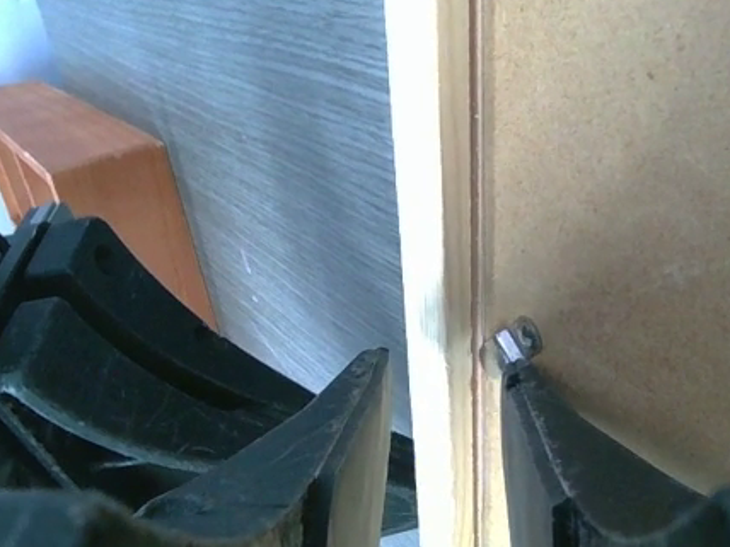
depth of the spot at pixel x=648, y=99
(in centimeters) It's 9.8 centimeters away.
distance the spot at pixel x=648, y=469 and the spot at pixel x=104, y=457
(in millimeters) 129 millimeters
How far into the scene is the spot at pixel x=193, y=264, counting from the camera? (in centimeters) Looks like 36.1 centimeters.
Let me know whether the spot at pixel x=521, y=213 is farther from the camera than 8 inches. No
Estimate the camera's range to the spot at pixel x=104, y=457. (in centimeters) Estimated at 17.3 centimeters.
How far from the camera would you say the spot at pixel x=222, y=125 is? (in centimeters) Close to 26.9 centimeters.
